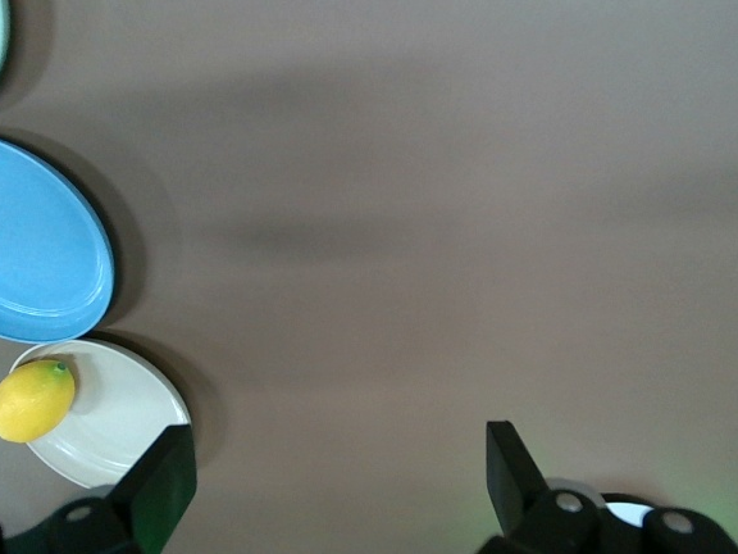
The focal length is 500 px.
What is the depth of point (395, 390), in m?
0.468
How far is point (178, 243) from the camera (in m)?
0.417
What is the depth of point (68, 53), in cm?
35.2
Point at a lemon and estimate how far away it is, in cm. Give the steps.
Location: (31, 400)
Endpoints: (7, 375), (57, 425)
Apparent span = sqrt((57 - 7)^2 + (425 - 375)^2) = 71 px
Physical span ≈ 6.6 cm
Distance = focal length * physical span / apparent span = 500 * 6.6 / 71 = 46.5 cm
